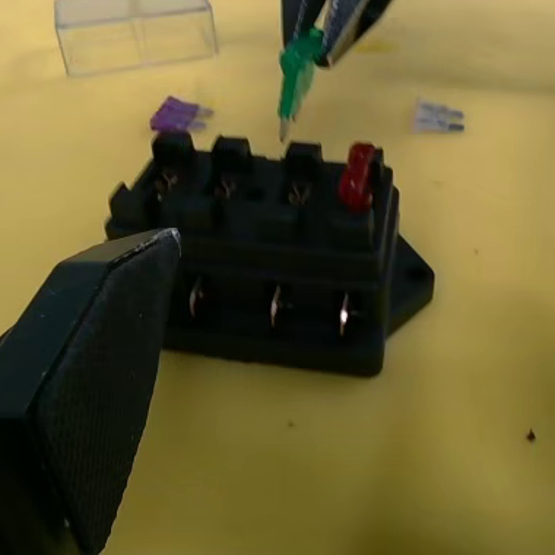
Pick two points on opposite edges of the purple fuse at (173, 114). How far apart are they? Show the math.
Actual span ≈ 2.2 cm
Edge pixels: (152, 115), (211, 113)
Apparent span = sqrt((211 - 152)^2 + (115 - 113)^2) = 59 px
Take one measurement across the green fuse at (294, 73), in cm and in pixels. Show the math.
Actual span ≈ 2.0 cm
Edge pixels: (279, 118), (311, 27)
Apparent span = sqrt((311 - 279)^2 + (118 - 27)^2) = 96 px
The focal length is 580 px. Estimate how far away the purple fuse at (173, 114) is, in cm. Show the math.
Depth = focal length * actual span / apparent span = 580 * 2.2 / 59 = 21.6 cm
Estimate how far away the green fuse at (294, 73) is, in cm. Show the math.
Depth = focal length * actual span / apparent span = 580 * 2.0 / 96 = 12.1 cm
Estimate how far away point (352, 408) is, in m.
0.12
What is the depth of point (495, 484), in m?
0.10
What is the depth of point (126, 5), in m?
0.25
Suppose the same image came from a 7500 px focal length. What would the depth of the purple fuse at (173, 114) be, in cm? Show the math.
Depth = focal length * actual span / apparent span = 7500 * 2.2 / 59 = 279.7 cm
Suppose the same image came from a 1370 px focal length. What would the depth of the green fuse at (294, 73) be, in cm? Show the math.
Depth = focal length * actual span / apparent span = 1370 * 2.0 / 96 = 28.5 cm
